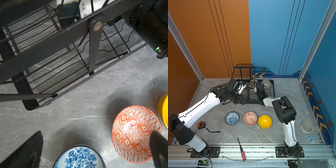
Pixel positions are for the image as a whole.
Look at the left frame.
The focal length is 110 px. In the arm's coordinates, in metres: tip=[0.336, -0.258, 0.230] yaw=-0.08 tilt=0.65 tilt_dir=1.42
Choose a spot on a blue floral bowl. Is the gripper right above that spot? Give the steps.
Blue floral bowl: at (79, 160)
Spot straight below the gripper: (92, 109)
Error right in the picture ≈ -0.031 m
Error up in the picture ≈ -0.118 m
Picture right, in the arm's axes = (cos(yaw), sin(yaw)) = (cos(-0.08), sin(-0.08)) = (0.997, -0.080)
Picture up, in the arm's axes = (-sin(yaw), cos(yaw)) = (0.080, 0.997)
Move = error right × picture right + error up × picture up = -0.031 × (0.997, -0.080) + (-0.118) × (0.080, 0.997) = (-0.040, -0.115) m
New position = tip + move = (0.336, -0.258) + (-0.040, -0.115) = (0.296, -0.373) m
Distance to move = √((-0.040)² + (-0.115)²) = 0.122 m
Lined up (within 0.02 m)? 0.122 ≥ 0.02, so no
